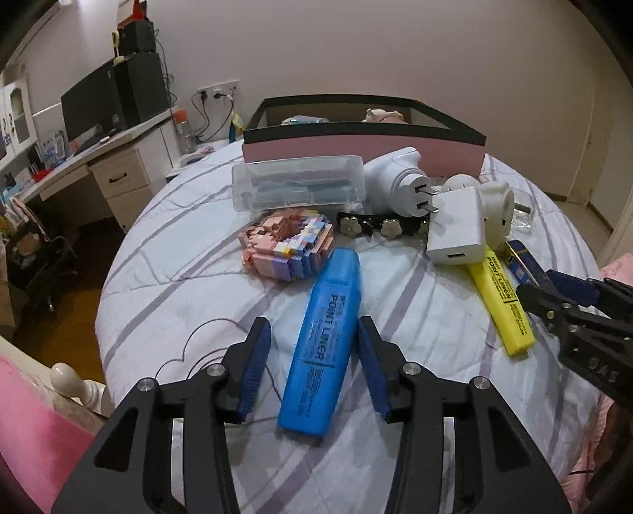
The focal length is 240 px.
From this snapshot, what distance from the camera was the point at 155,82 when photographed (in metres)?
0.79

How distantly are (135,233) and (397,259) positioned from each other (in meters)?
0.23

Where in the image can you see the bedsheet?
(189, 284)

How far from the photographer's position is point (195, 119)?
111.3 centimetres

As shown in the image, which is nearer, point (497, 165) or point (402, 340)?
point (402, 340)

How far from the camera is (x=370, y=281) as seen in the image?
5.59 inches

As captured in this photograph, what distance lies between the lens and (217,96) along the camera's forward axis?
103.8 cm

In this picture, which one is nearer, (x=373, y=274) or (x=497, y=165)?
(x=373, y=274)

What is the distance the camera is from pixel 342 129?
207mm

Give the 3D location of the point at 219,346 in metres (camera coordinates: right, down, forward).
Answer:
(-0.047, 0.045, 0.115)

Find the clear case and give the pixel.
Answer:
(297,188)

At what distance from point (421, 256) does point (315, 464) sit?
5.50 inches

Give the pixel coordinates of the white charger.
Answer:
[457,233]

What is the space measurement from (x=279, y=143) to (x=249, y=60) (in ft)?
4.01

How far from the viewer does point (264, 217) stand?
16.9cm

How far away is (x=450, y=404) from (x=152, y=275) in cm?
19.0

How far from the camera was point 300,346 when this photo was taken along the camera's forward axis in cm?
10.1

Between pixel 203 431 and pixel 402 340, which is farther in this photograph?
pixel 402 340

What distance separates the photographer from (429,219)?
160 mm

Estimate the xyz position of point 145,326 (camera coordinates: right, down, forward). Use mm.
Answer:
(-102, 41, 122)

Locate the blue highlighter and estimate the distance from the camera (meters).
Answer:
(325, 339), 0.102 meters
